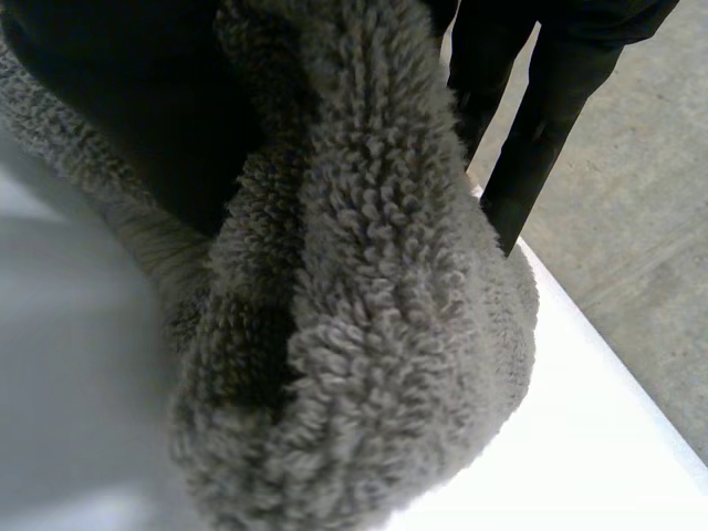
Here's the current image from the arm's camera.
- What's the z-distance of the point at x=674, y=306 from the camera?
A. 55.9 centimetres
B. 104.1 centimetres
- A
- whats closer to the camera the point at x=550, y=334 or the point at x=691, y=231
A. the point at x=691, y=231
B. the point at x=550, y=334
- B
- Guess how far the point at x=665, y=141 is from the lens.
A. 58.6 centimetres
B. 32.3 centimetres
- A
